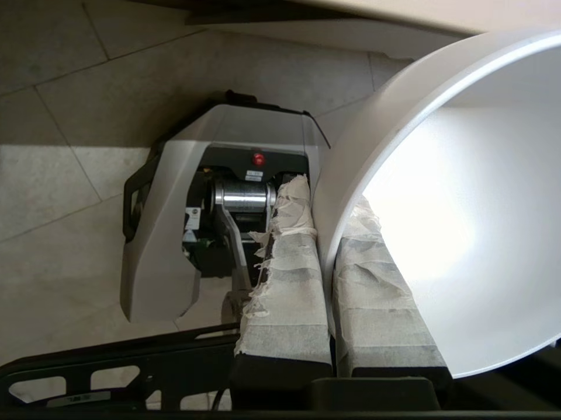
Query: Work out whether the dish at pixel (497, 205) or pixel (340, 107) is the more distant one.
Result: pixel (340, 107)
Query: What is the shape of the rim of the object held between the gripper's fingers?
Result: Rounded, like a circle
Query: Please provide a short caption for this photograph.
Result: Robot gripper grasping a household item
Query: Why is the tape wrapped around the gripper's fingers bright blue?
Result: The tape wrapped around the gripper's fingers is not blue but a pale beige.
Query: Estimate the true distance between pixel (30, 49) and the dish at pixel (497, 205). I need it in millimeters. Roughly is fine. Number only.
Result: 1067
